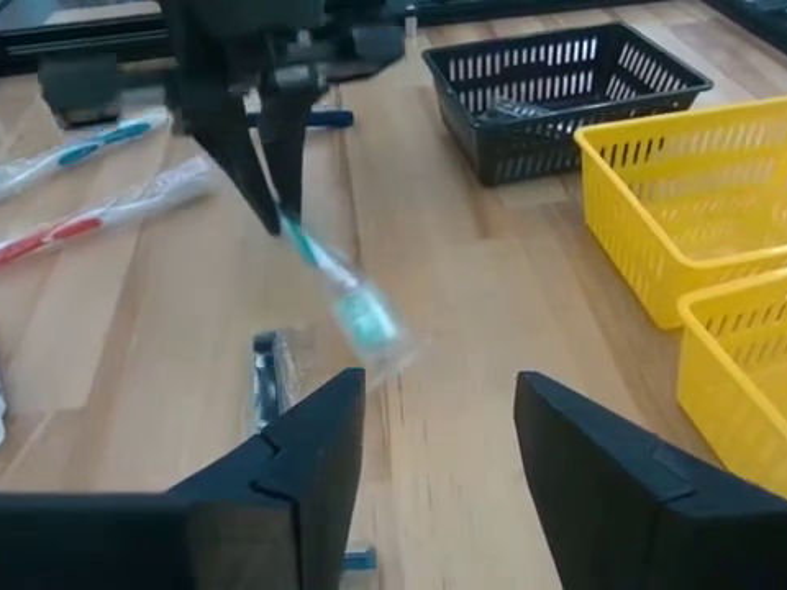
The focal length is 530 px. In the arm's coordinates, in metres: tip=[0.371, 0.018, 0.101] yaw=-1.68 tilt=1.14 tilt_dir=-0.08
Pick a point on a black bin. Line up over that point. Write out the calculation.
Black bin: at (592, 72)
Spot straight below the gripper: (450, 573)
Offset right in the picture ~ 0.131 m
Offset up in the picture ~ 0.345 m
Picture right, in the arm's axes = (cos(yaw), sin(yaw)) = (cos(-1.68), sin(-1.68)) = (-0.109, -0.994)
Picture up, in the arm's axes = (-sin(yaw), cos(yaw)) = (0.994, -0.109)
Move = offset right * picture right + offset up * picture up = 0.131 * (-0.109, -0.994) + 0.345 * (0.994, -0.109) = (0.329, -0.168) m
Target = tip + move = (0.371, 0.018) + (0.329, -0.168) = (0.700, -0.150) m
Distance to move = sqrt(0.329**2 + (-0.168)**2) = 0.369 m
Lined up before the move (within 0.02 m)? 0.369 >= 0.02, so no
